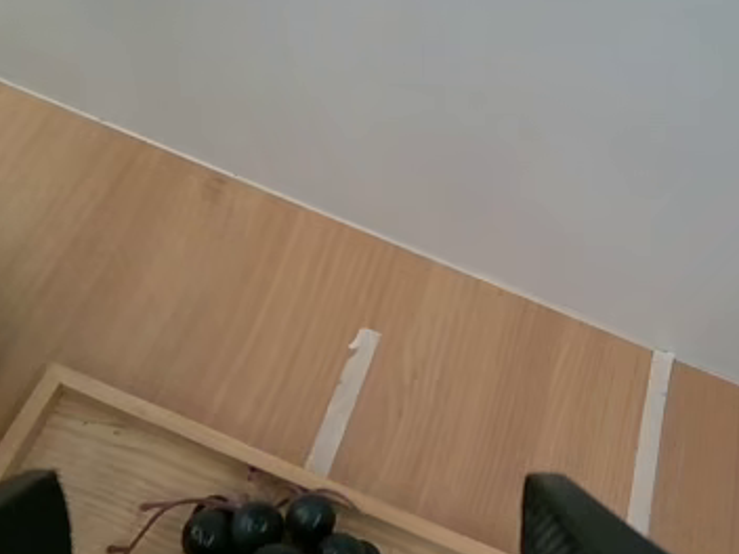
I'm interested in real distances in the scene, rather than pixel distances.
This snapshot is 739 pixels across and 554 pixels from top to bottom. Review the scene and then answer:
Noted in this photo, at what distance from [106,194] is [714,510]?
1.210 ft

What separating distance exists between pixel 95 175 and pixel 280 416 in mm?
171

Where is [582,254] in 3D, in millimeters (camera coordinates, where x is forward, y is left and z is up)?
(422, -111, 11)

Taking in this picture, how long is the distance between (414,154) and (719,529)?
0.828 ft

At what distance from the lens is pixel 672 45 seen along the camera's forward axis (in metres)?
0.305

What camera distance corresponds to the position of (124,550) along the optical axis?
1.129ft

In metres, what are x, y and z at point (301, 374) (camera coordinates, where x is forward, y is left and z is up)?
(0.417, 0.035, -0.050)

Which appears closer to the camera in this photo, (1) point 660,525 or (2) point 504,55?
(2) point 504,55

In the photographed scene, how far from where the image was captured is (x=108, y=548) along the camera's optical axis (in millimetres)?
349

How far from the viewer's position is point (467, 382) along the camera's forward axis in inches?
17.05

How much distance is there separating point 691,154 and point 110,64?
28.9cm

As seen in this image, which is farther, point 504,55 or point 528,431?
point 528,431

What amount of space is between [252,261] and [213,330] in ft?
0.154

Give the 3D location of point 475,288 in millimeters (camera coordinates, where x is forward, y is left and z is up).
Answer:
(464, -61, -7)

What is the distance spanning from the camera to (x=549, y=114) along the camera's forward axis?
35.2cm

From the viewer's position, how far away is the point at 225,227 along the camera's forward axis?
45.1 cm

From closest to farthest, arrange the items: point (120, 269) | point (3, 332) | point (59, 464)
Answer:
point (59, 464) < point (3, 332) < point (120, 269)

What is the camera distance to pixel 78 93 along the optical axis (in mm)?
457

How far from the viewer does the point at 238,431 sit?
0.396 metres

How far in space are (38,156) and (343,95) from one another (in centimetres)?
18.2

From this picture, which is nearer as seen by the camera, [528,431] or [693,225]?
[693,225]

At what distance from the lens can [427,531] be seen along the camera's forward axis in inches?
14.33

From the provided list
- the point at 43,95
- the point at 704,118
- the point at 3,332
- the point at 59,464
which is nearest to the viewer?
the point at 704,118
